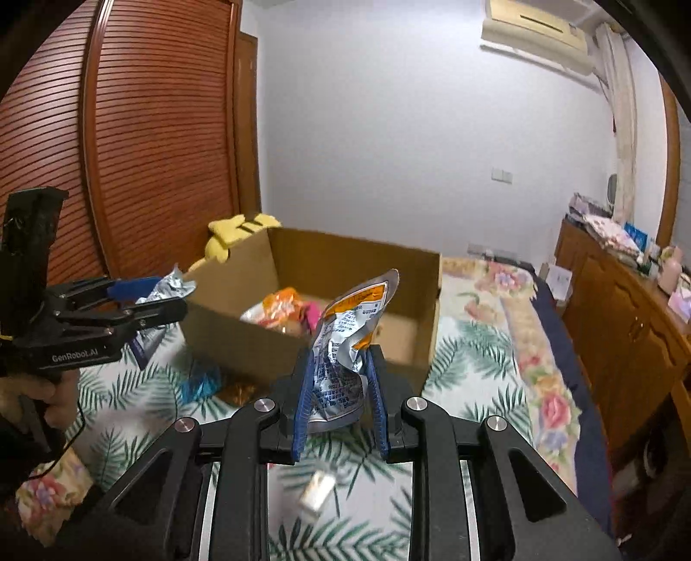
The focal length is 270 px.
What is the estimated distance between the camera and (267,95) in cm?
175.7

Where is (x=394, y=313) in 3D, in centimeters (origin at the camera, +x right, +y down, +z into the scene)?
(9.5, 4.7, 44.7)

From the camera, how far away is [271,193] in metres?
2.23

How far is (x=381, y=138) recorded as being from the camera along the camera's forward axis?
5.619 feet

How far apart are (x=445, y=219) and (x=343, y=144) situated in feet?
3.16

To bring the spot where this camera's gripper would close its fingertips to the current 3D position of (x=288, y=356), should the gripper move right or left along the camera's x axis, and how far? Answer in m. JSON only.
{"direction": "left", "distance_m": 0.047}

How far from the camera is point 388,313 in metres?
0.45

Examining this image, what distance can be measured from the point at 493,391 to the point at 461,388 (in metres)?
0.05

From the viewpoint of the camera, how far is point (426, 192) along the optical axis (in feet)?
5.95

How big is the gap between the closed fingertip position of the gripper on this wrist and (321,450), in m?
0.18

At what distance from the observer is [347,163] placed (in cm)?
189.4

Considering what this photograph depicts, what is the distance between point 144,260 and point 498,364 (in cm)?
104.3

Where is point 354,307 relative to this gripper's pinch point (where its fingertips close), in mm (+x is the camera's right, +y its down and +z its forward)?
(7, -26, 3)

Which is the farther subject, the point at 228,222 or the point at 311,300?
the point at 228,222

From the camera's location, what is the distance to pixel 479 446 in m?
0.06

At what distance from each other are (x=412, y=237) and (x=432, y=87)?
1190 millimetres

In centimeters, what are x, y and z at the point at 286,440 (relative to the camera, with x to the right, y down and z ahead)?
(-1.5, 4.5, 6.7)

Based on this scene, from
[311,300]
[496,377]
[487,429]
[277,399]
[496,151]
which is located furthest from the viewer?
[496,151]

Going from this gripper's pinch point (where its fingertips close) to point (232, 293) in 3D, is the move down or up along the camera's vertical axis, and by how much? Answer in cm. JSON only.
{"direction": "up", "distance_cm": 2.5}

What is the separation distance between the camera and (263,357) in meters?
0.25

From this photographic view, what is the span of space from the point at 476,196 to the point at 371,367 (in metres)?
2.00

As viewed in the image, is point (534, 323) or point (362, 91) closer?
point (534, 323)

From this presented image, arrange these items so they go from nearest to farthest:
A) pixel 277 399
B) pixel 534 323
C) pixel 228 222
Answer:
pixel 277 399
pixel 534 323
pixel 228 222

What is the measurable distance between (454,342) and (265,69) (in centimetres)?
241.6

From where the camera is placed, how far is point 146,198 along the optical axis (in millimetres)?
708

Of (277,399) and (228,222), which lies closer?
(277,399)

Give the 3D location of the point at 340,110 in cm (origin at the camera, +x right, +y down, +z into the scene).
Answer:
(1.4, -132.2, 168.5)
